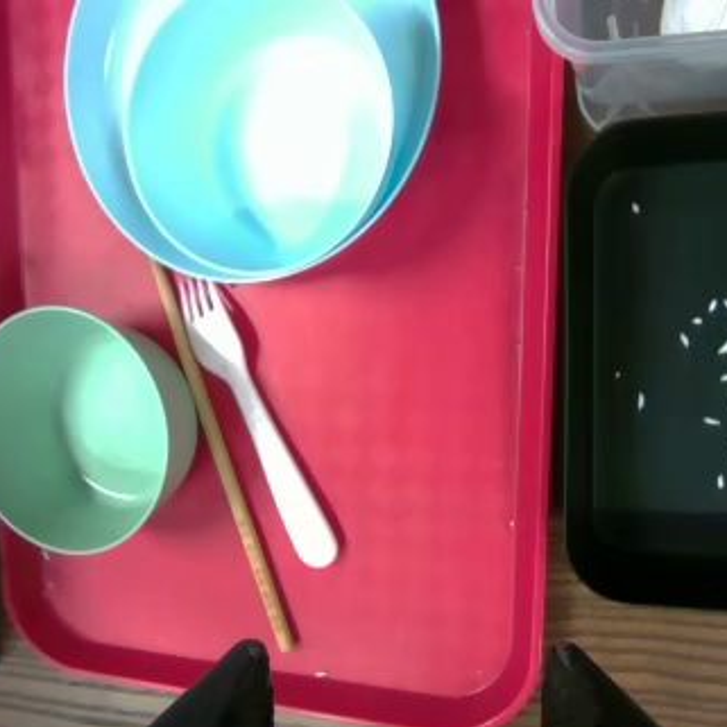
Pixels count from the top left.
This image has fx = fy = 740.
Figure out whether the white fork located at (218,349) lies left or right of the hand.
It's left for the white fork located at (218,349).
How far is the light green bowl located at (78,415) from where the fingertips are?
The fingertips are 0.347 meters from the light green bowl located at (78,415).
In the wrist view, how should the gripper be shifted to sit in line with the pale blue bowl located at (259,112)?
Go 0.070 meters to the left and 0.054 meters up.
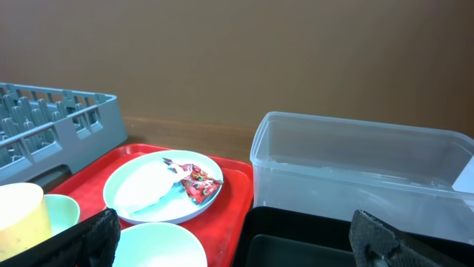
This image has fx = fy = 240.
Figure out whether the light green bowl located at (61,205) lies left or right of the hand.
It's left for the light green bowl located at (61,205).
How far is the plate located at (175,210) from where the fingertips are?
The fingertips are 0.277 meters from the plate located at (175,210).
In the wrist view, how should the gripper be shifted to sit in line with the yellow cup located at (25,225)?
Go 0.197 meters to the left and 0.101 meters down.
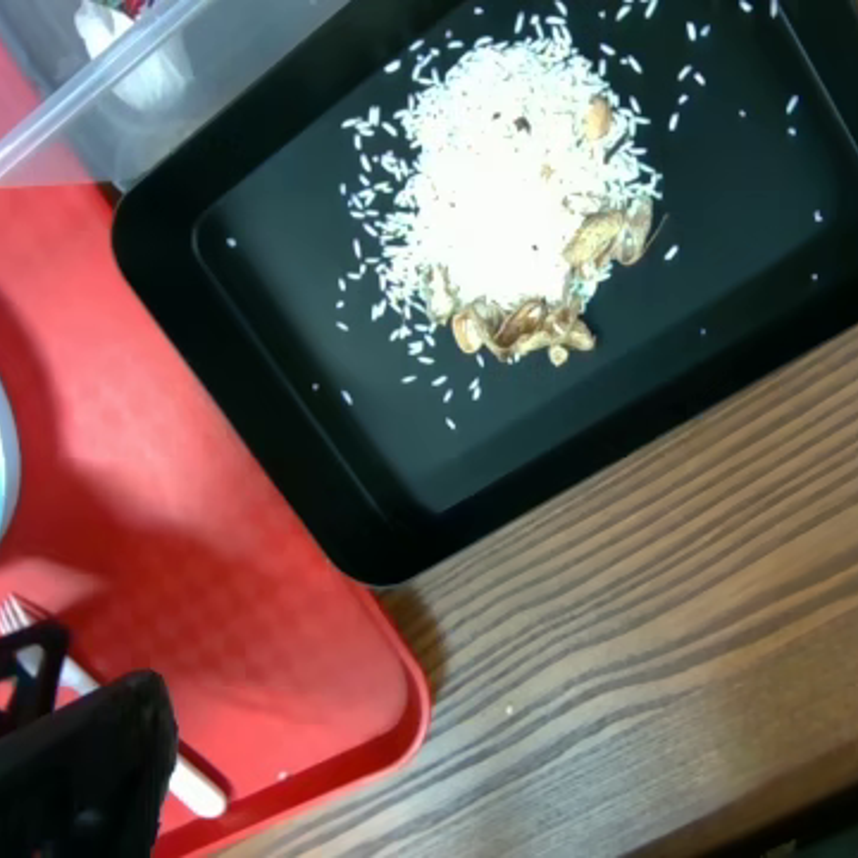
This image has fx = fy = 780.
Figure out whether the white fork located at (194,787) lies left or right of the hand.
It's left for the white fork located at (194,787).
